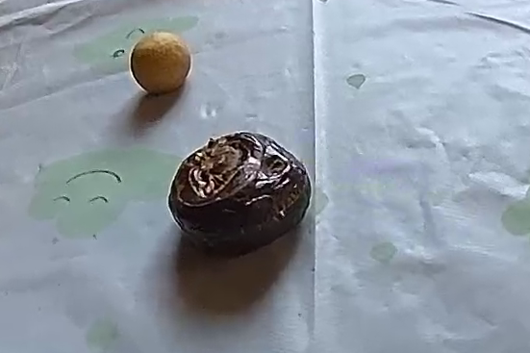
Estimate the dark wrinkled fruit's real width, not how big it looks in the image. Report lengths in mm. Just the number.
40
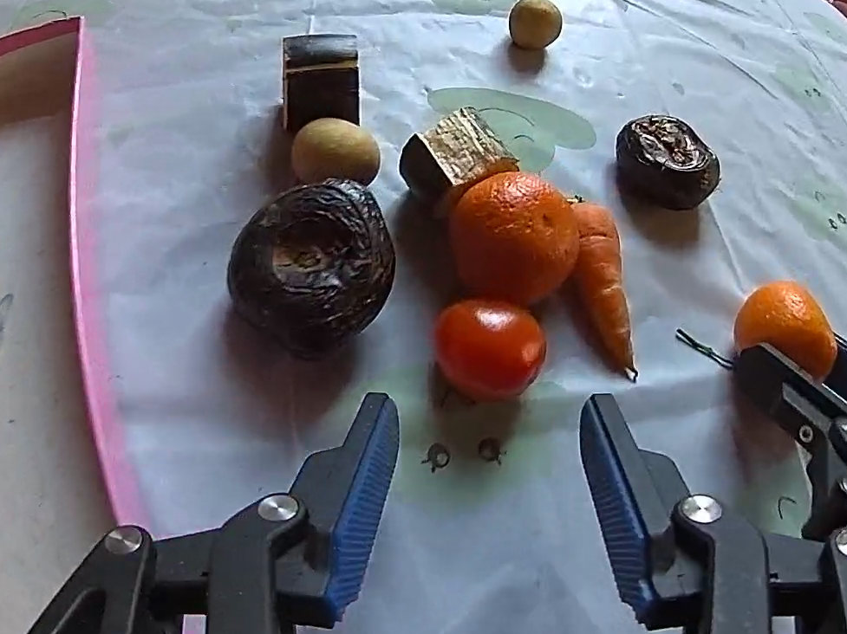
Estimate the small red tomato's real width, not how big it looks in the image. Report lengths in mm. Just the number.
30
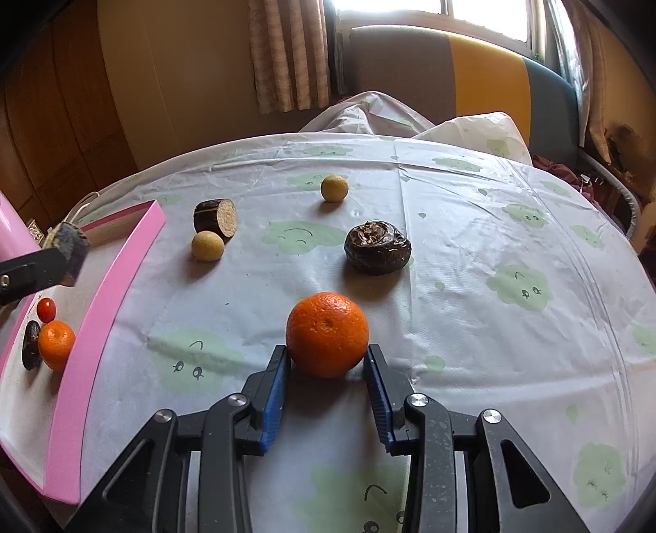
Estimate the orange's real width, not how big it looks in the image. Report lengths in mm. Just the number.
38
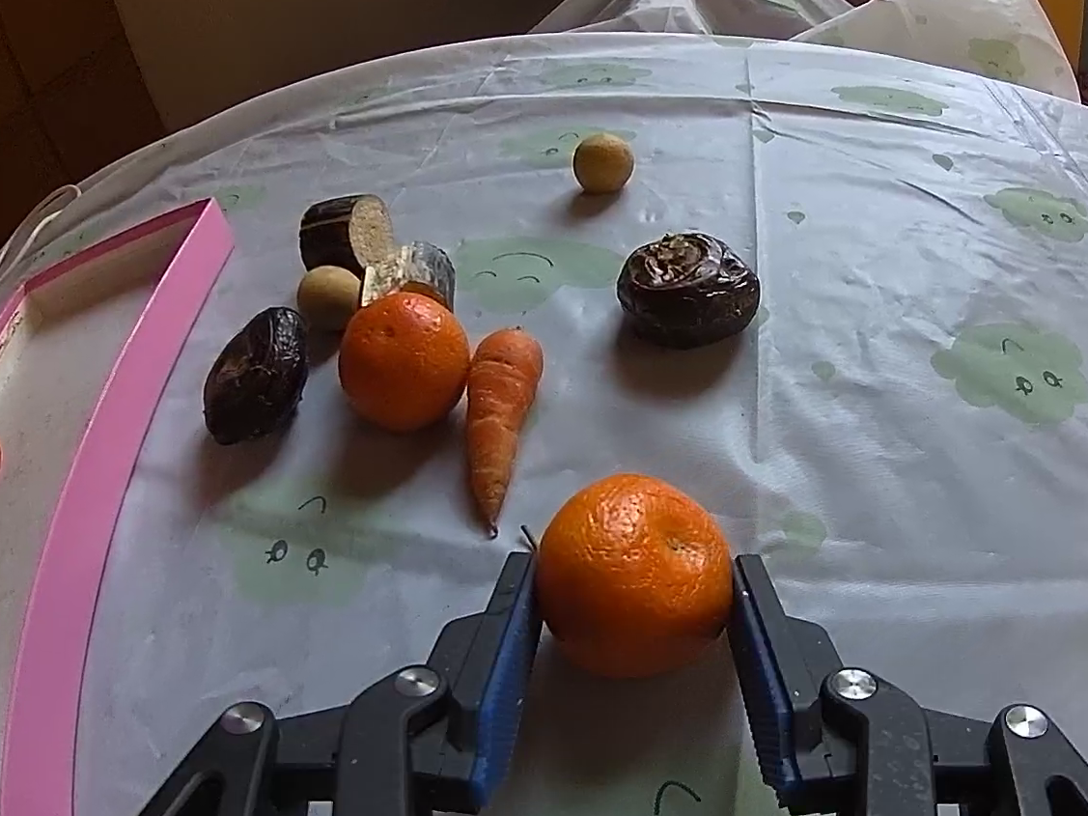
Estimate the carrot's real width, not how big it looks in the image. Report lengths in mm. Just the number.
16
